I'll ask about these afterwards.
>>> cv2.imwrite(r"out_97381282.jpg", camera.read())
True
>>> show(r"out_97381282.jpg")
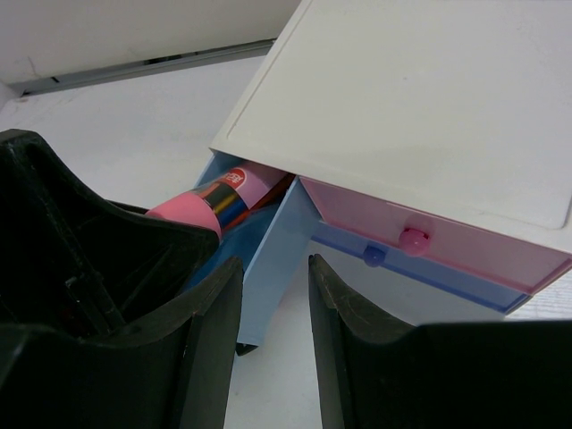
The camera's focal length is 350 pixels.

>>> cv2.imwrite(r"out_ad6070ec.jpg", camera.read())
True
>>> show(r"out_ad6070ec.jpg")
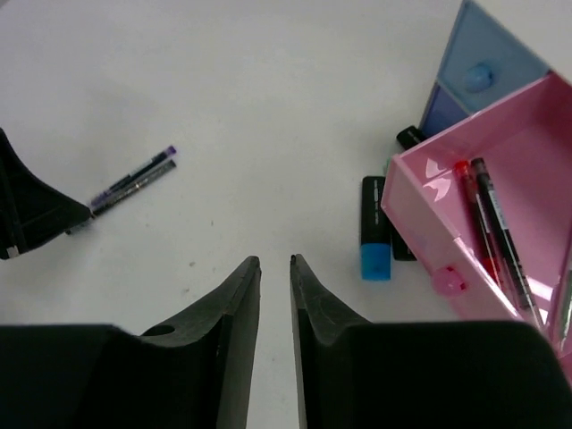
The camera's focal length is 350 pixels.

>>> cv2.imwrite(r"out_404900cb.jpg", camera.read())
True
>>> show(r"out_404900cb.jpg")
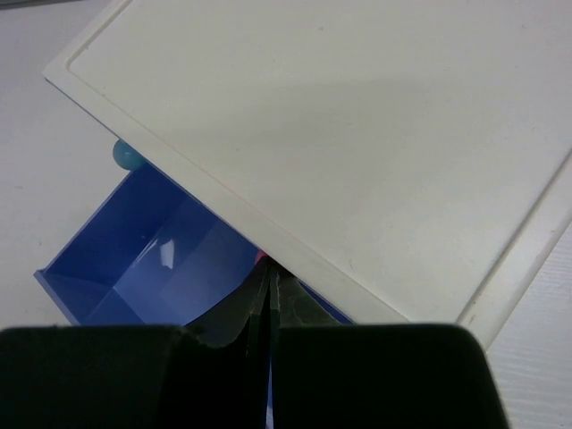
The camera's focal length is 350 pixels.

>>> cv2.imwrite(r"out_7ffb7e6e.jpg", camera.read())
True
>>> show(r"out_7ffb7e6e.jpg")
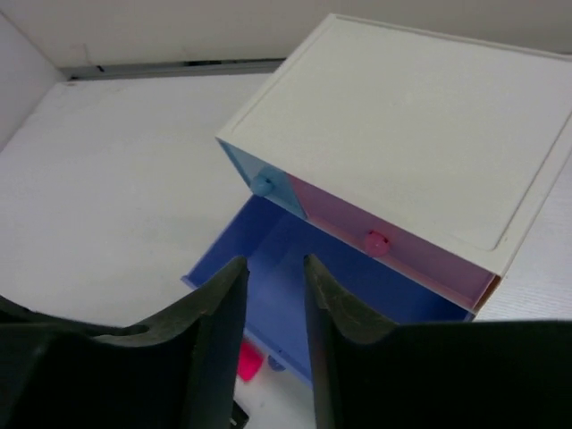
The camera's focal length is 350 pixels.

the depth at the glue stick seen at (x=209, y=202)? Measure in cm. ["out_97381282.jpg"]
21.7 cm or so.
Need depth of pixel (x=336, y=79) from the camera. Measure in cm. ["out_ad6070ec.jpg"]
I'd say 41.8 cm.
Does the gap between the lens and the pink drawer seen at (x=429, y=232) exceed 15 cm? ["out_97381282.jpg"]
yes
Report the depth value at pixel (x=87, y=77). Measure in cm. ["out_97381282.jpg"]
Somewhere near 68.4 cm.
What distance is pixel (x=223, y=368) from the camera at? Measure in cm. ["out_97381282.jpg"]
10.2 cm, roughly.
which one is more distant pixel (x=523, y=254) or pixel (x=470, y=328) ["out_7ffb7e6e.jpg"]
I think pixel (x=523, y=254).
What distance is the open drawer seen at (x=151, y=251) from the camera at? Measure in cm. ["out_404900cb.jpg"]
31.4 cm.
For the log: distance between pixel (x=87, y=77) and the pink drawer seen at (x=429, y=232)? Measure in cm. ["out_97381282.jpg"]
My estimate is 73.0 cm.
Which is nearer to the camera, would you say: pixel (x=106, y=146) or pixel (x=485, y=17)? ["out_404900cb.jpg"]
Looks like pixel (x=485, y=17).
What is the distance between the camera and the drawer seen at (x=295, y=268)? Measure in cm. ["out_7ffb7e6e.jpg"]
That's 39.1 cm.
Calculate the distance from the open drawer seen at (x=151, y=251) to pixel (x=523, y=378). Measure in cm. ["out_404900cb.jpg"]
About 29.7 cm apart.
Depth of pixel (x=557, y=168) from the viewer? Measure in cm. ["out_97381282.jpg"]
Depth: 17.3 cm.
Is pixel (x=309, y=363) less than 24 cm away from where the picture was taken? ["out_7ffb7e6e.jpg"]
no
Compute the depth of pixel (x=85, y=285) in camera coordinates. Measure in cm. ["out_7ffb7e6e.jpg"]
Estimated at 46.4 cm.
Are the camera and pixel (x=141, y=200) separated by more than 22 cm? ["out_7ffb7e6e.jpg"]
yes
